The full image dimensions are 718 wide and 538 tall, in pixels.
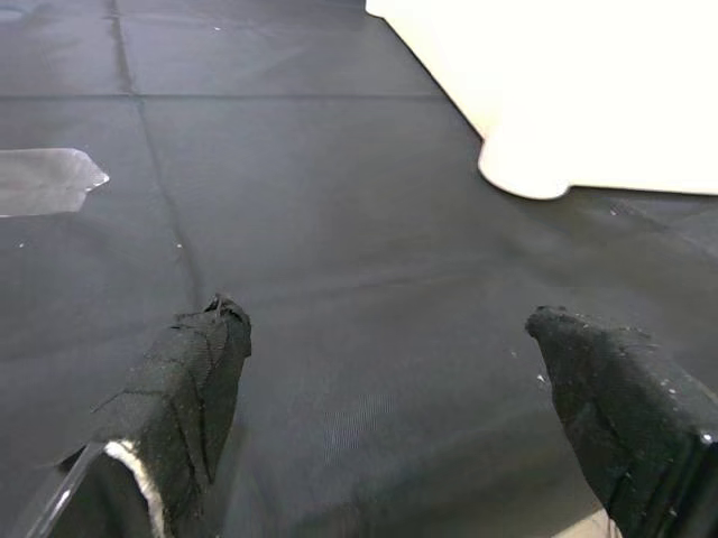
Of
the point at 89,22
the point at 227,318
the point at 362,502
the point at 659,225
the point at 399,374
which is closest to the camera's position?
the point at 227,318

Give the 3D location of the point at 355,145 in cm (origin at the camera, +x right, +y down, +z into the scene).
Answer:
(-0.5, -7.9, 29.4)

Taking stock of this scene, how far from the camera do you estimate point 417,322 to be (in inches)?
7.52

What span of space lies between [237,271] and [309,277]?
0.03 metres

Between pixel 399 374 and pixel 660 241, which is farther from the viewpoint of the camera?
pixel 660 241

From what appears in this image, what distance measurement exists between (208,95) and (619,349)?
306 millimetres

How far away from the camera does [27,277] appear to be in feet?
0.56

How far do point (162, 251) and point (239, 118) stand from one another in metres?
0.14

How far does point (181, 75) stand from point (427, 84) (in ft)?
0.66

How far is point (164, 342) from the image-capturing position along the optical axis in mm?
78

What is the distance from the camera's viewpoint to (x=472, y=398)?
16.9 centimetres

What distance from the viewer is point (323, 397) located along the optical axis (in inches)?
6.24

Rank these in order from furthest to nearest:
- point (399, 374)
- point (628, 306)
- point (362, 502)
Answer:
point (628, 306)
point (399, 374)
point (362, 502)

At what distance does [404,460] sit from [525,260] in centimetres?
13.1

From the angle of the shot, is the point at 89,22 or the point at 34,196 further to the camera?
the point at 89,22

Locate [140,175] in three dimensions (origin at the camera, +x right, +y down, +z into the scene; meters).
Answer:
(-0.112, -0.046, 0.229)

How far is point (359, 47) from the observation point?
1.446 feet

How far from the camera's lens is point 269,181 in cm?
24.6

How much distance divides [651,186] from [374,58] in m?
0.26

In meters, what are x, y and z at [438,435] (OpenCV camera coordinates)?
(0.026, 0.058, 0.156)

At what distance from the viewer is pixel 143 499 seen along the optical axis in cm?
6.1

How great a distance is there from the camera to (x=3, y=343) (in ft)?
0.49

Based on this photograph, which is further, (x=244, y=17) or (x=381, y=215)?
(x=244, y=17)
